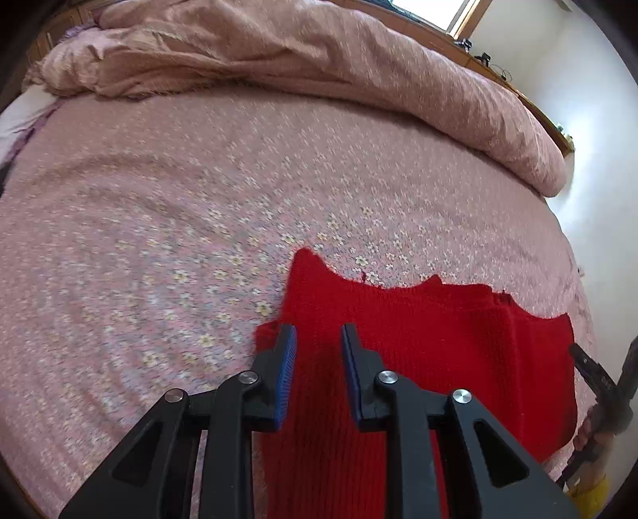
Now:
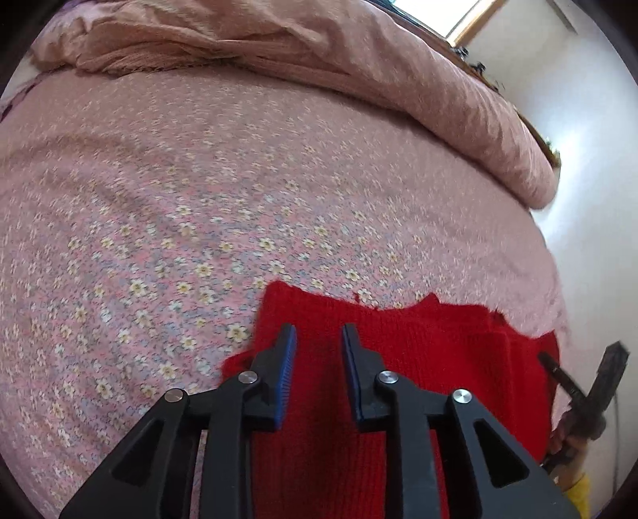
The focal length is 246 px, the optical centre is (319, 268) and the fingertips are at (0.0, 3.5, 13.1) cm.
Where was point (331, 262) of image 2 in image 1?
[342, 250]
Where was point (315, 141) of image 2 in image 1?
[325, 148]
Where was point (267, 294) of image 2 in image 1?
[289, 277]
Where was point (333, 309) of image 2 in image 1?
[343, 287]
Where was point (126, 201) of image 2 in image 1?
[166, 209]
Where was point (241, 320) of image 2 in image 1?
[267, 298]
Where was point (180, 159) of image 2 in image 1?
[208, 173]
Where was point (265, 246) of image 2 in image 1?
[286, 240]
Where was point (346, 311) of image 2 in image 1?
[355, 293]
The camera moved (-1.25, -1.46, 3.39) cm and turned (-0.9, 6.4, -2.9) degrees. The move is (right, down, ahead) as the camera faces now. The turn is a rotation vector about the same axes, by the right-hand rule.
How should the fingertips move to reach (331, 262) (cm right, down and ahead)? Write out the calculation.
Match in image 1: (342, 250)
Lens distortion: small
Without the rotation = (342, 250) rotated by (0.9, -6.4, 2.9) degrees = (315, 247)
Disparity in x = 315 − 331 = -16 px
Pixels from centre = 315 − 319 = -4 px
Depth = (focal length × move right − pixels from centre × move ahead) ÷ disparity = (246 × (-1.25) − (-4) × 3.39) ÷ (-16) = (-307.5 − (-13.56)) ÷ (-16) = -293.94 ÷ (-16) = 18.4 cm
Right of the camera = (x − centre x) × depth ÷ focal length = (331 − 319) × 18.4 ÷ 246 = 0.9 cm
Down from the camera = (y − centre y) × depth ÷ focal length = (262 − 268) × 18.4 ÷ 246 = -0.4 cm
From the fingertips = (right, down, depth) − fingertips = (0.9, -0.4, 18.4) − (0.0, 3.5, 13.1) = (0.9, -3.9, 5.3) cm
Would the fingertips close on that exact spot? no
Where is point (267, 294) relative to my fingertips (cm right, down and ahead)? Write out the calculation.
Match in image 1: (289, 277)
Lens distortion: small
Without the rotation = (289, 277) rotated by (0.9, -6.4, 2.9) degrees = (260, 271)
Disparity in y = 271 − 294 = -23 px
Pixels from centre = 271 − 268 = 3 px
Depth = (focal length × move down − pixels from centre × move ahead) ÷ disparity = (246 × (-1.46) − 3 × 3.39) ÷ (-23) = (-359.16 − 10.17) ÷ (-23) = -369.33 ÷ (-23) = 16.1 cm
Right of the camera = (x − centre x) × depth ÷ focal length = (267 − 319) × 16.1 ÷ 246 = -3.4 cm
Down from the camera = (y − centre y) × depth ÷ focal length = (294 − 268) × 16.1 ÷ 246 = 1.7 cm
From the fingertips = (right, down, depth) − fingertips = (-3.4, 1.7, 16.1) − (0.0, 3.5, 13.1) = (-3.4, -1.8, 3.0) cm
Would the fingertips close on that exact spot? no
